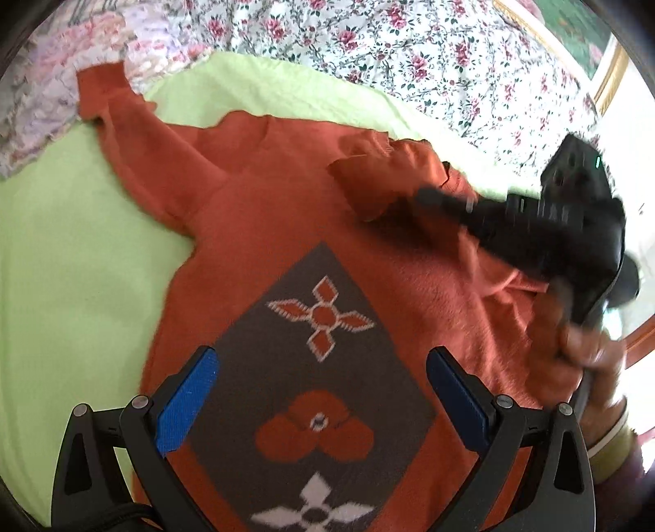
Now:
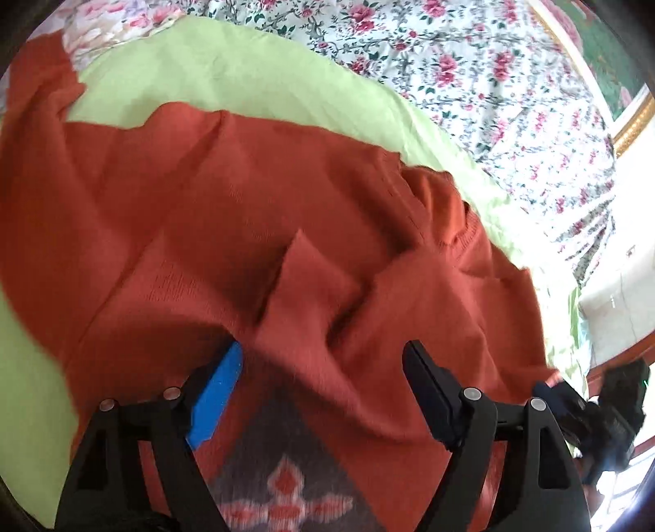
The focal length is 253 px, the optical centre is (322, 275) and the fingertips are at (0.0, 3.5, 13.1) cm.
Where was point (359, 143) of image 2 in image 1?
[358, 129]
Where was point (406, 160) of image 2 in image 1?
[395, 138]
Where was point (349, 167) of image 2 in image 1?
[352, 142]
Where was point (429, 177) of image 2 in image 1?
[410, 144]
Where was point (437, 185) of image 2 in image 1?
[417, 148]
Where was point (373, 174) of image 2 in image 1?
[370, 146]
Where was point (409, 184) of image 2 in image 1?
[396, 150]
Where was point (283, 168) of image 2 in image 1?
[310, 144]
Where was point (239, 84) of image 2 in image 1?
[271, 99]
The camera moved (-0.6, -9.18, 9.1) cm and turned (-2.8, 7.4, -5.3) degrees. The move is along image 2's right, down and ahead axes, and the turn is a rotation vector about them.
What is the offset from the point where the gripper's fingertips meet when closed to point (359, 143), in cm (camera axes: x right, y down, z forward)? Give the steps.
Match in image 1: (358, 129)
Lens distortion: too large to triangulate
Estimated depth ≈ 22.6 cm
Right of the camera ≈ 3.7 cm
Down from the camera ≈ -13.1 cm
From the fingertips = (right, down, depth) - fingertips = (3.7, -13.1, 22.6) - (0.0, 3.5, 13.1) = (3.7, -16.6, 9.5) cm
Would the fingertips close on that exact spot? no
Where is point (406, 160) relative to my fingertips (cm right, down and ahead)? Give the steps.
Match in image 1: (395, 138)
Lens distortion: too large to triangulate
Estimated depth ≈ 27.4 cm
Right of the camera ≈ 10.2 cm
Down from the camera ≈ -14.0 cm
From the fingertips = (right, down, depth) - fingertips = (10.2, -14.0, 27.4) - (0.0, 3.5, 13.1) = (10.2, -17.5, 14.3) cm
Would the fingertips close on that exact spot? no
